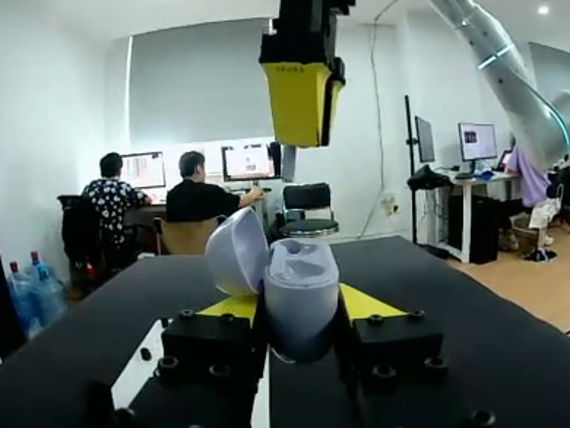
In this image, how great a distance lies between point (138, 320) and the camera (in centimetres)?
40.6

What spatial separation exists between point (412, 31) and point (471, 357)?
330.3 centimetres

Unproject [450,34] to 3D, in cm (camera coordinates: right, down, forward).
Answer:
(183.0, -192.4, 259.7)

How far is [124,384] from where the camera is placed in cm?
25.1

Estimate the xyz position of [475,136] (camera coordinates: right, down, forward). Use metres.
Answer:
(1.768, -0.668, 2.394)

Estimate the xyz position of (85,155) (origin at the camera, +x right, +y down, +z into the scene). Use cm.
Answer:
(-193.8, -49.2, 249.1)

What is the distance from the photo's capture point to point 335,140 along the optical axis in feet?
9.483

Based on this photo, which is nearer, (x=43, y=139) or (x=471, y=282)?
(x=471, y=282)

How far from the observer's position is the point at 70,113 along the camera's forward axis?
7.272ft

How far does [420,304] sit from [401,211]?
9.092 feet

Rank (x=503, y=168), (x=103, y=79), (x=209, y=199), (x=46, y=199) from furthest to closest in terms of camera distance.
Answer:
(x=103, y=79) → (x=503, y=168) → (x=46, y=199) → (x=209, y=199)

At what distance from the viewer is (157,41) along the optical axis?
8.933 ft

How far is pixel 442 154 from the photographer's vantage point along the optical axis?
2.779 meters

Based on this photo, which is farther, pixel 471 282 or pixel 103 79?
pixel 103 79

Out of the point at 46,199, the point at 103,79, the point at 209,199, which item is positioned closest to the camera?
the point at 209,199

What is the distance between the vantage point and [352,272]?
1.836ft

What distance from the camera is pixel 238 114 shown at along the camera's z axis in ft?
9.310

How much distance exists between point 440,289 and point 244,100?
276.1 centimetres

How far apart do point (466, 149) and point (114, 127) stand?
3.486 metres

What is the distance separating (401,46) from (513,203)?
1996 mm

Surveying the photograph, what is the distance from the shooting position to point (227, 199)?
1.848m

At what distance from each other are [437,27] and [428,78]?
661 mm

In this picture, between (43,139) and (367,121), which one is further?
(367,121)
